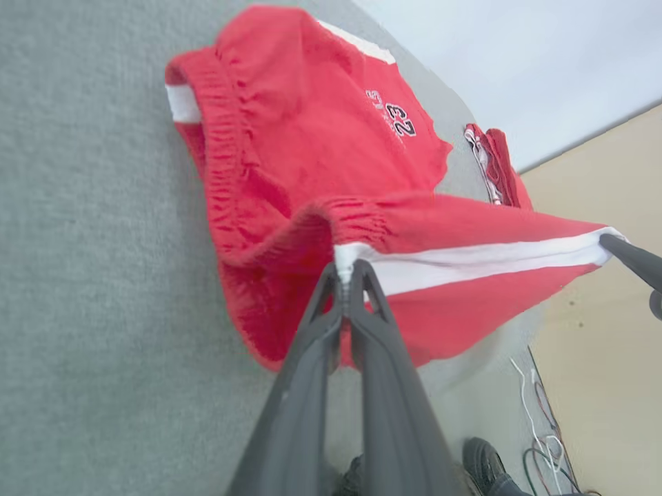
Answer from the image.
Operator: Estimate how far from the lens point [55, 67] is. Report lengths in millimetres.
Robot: 151 millimetres
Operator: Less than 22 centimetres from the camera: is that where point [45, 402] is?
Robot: yes
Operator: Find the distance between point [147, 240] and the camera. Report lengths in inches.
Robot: 6 inches
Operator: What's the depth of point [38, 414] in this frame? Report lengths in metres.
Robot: 0.12 metres
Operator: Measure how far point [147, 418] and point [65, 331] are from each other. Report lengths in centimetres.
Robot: 5 centimetres
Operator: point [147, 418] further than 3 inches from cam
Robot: yes
